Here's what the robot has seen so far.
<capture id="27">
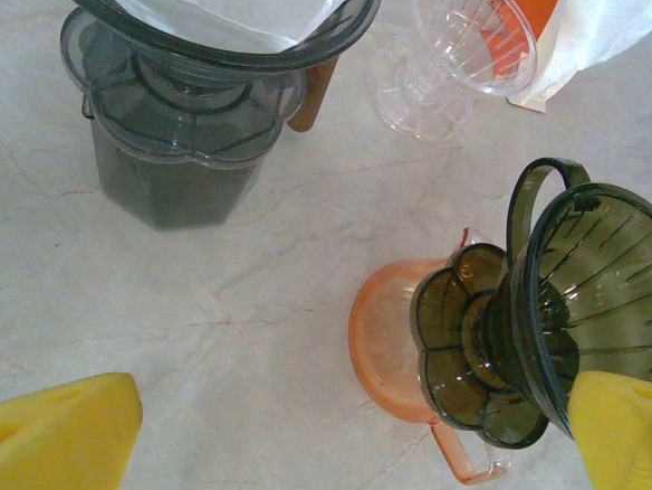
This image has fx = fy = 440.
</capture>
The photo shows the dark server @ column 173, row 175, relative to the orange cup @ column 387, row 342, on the left.
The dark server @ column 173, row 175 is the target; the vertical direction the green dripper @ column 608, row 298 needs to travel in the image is up.
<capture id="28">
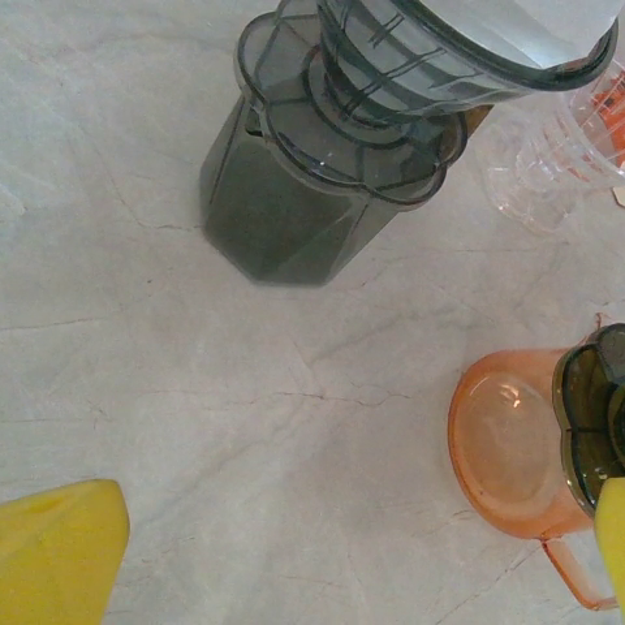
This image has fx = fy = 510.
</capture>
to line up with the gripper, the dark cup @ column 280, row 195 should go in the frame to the right.
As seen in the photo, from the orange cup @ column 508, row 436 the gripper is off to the left.
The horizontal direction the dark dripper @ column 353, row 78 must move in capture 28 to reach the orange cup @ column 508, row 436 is right.
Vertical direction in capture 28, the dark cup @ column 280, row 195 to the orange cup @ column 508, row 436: down.
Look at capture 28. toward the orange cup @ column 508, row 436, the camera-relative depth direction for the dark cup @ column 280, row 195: farther
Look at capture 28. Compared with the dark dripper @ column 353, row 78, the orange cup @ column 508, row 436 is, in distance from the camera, farther.
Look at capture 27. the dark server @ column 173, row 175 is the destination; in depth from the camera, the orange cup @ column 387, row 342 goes closer
